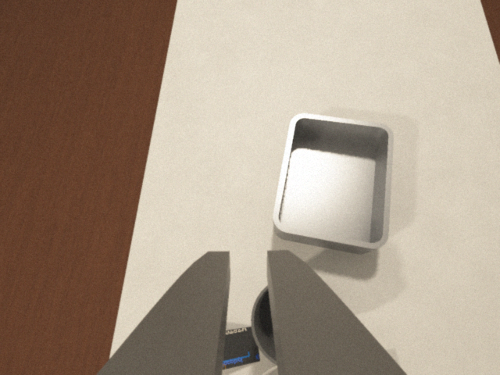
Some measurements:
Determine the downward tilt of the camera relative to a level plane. 70°
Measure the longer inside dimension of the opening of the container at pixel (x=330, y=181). 6.9 in
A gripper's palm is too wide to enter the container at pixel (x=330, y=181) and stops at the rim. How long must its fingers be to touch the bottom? 2.2 in
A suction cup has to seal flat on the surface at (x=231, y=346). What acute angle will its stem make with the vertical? 21°
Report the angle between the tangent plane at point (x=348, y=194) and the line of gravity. 90°
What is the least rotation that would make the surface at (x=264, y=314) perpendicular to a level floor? 90°
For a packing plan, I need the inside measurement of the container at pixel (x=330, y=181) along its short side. 5.4 in
